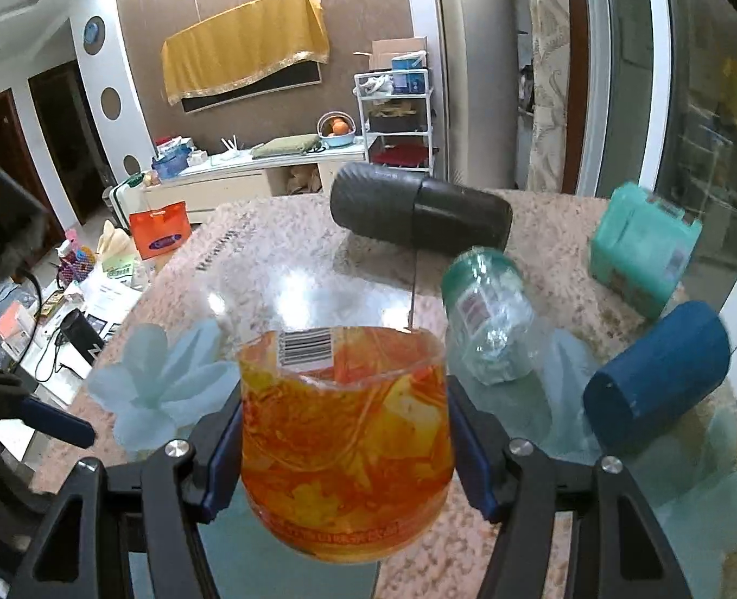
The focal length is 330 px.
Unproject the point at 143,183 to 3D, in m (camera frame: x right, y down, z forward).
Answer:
(-1.709, -0.886, 2.003)

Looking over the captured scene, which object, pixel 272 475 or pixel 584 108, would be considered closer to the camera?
pixel 272 475

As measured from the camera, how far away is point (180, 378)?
0.250 m

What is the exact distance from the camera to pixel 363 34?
137.8 centimetres

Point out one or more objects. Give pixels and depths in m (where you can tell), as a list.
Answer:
- teal container (645,246)
- dark blue cup (656,388)
- dark grey flask (417,215): 0.297 m

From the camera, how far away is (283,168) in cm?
183.8

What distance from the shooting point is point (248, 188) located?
1.829 m

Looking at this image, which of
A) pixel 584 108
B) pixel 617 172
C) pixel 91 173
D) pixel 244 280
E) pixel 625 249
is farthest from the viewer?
pixel 91 173

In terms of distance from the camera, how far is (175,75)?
158.1 centimetres

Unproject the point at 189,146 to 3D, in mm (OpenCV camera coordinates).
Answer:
(-1265, -1099, 1949)

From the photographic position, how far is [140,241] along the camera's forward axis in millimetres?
725

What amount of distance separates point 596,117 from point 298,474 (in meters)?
1.580

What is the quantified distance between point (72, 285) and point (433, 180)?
4.282 feet

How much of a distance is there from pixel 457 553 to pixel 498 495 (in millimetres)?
126

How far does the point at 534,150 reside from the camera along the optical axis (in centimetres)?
120.3

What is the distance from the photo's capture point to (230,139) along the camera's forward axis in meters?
1.965

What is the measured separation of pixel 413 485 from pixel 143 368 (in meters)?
0.293

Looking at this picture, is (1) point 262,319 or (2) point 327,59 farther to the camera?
(2) point 327,59
